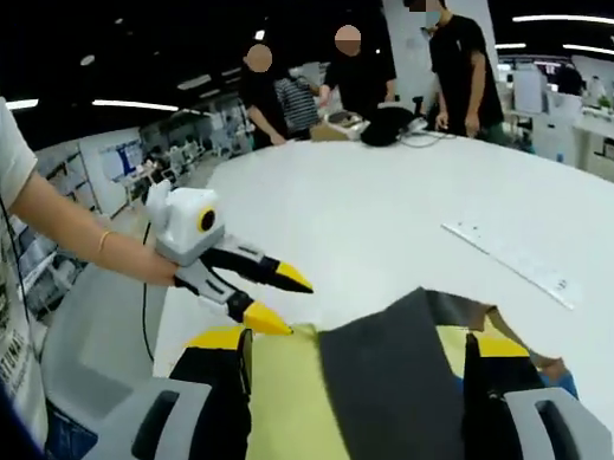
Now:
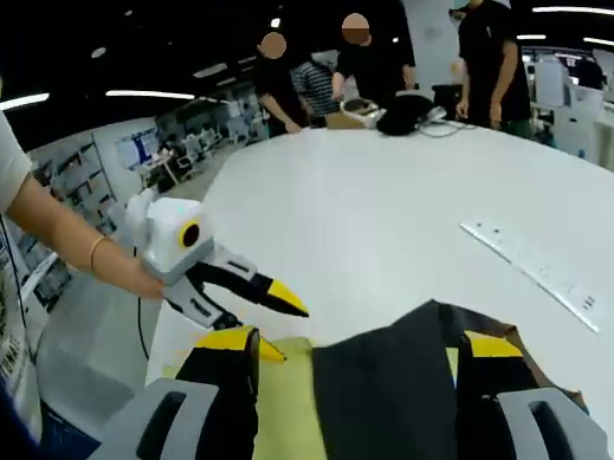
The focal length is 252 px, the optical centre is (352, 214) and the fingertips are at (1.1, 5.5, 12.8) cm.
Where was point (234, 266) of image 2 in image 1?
[244, 250]
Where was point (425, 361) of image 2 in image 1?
[420, 344]
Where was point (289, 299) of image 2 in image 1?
[295, 278]
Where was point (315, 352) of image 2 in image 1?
[320, 335]
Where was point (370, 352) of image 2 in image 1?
[370, 334]
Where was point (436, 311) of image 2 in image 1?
[424, 297]
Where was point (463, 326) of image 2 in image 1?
[449, 309]
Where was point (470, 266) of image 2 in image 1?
[452, 259]
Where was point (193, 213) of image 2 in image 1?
[210, 200]
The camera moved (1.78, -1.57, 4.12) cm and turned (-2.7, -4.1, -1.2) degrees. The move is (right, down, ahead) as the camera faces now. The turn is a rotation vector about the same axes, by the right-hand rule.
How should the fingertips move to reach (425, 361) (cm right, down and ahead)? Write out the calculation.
Same point in image 1: (420, 344)
Lens distortion: too large to triangulate
Depth by eye ~ 21.0 cm
Right of the camera ~ 7.2 cm
Down from the camera ~ 14.5 cm
From the fingertips = (right, down, depth) - fingertips = (7.2, 14.5, 21.0) - (1.1, 5.5, 12.8) = (6.1, 9.0, 8.2) cm
Between the fingers? no
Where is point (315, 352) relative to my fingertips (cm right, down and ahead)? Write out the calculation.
Same point in image 1: (320, 335)
Lens distortion: too large to triangulate
Depth by eye ~ 23.5 cm
Right of the camera ~ -3.9 cm
Down from the camera ~ 14.6 cm
From the fingertips = (right, down, depth) - fingertips = (-3.9, 14.6, 23.5) - (1.1, 5.5, 12.8) = (-5.0, 9.1, 10.7) cm
Between the fingers? no
